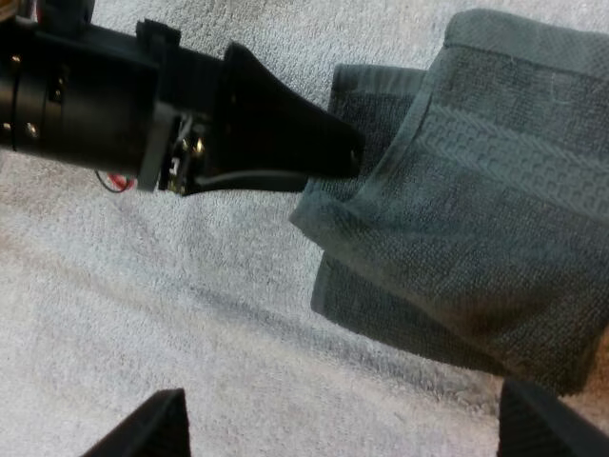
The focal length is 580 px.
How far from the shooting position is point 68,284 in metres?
0.410

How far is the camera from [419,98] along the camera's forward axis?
0.307 meters

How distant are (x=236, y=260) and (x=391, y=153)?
0.392 ft

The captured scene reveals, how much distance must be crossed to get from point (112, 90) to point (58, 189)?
23.6cm

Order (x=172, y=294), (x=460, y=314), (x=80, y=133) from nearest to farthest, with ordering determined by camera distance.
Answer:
(x=80, y=133) → (x=460, y=314) → (x=172, y=294)

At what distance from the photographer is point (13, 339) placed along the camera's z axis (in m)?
0.427

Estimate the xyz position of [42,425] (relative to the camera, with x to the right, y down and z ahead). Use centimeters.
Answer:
(-19.1, 13.3, 41.5)

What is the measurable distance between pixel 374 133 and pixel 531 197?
0.092 metres

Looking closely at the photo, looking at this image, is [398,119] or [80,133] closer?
[80,133]

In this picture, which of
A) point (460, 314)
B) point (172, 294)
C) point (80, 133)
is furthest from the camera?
point (172, 294)

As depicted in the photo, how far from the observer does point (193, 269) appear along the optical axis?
1.225 ft

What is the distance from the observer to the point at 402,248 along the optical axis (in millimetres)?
296

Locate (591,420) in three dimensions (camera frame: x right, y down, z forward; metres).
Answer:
(0.138, 0.090, 0.287)

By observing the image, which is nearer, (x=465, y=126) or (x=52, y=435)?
(x=465, y=126)

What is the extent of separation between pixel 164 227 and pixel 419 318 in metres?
0.181

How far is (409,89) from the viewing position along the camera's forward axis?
1.029ft

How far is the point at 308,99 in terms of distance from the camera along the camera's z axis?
34.8cm

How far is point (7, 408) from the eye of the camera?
427 mm

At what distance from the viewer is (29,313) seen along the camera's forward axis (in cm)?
42.2

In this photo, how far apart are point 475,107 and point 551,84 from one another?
0.120 ft

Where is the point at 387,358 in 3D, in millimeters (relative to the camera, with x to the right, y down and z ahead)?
(43, 68, 325)

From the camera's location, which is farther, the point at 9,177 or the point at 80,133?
the point at 9,177

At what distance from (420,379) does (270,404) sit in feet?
0.306
